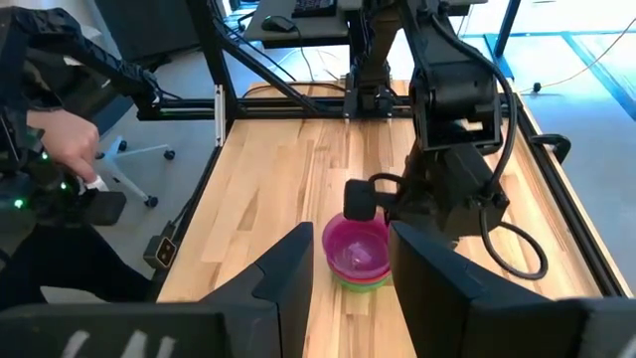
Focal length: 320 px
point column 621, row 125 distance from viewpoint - 2.04 meters
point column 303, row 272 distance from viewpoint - 0.08 meters
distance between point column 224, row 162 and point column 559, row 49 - 3.23 meters
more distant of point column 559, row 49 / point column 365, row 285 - point column 559, row 49
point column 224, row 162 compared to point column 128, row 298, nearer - point column 224, row 162
